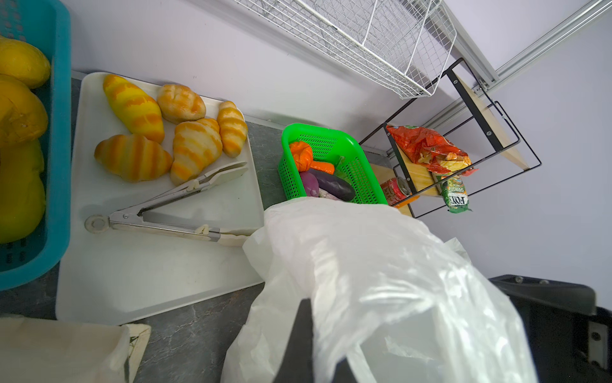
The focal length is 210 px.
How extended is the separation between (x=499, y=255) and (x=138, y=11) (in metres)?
1.03

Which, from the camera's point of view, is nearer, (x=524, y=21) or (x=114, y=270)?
(x=114, y=270)

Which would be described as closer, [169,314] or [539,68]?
[169,314]

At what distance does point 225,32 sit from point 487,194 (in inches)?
33.57

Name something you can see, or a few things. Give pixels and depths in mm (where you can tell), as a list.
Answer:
- tray (149,265): 300 mm
- carrot (323,168): 559 mm
- eggplant (334,183): 540 mm
- onion (309,183)

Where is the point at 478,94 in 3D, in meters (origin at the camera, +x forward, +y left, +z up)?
(0.716, -0.562, 0.292)

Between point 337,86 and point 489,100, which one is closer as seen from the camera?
point 337,86

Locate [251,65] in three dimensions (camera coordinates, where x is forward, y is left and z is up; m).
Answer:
(0.453, 0.124, 0.242)

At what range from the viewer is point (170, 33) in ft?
1.19

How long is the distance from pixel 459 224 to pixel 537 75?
1.546 feet

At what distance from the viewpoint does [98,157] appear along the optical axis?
11.99 inches

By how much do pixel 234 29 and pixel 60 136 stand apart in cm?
29.7

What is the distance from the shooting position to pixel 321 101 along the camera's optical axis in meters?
0.60

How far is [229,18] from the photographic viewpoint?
37.0cm

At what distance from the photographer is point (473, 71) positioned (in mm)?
626

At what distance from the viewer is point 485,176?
0.71 meters

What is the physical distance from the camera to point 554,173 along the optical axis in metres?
0.60

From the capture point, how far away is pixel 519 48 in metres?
0.62
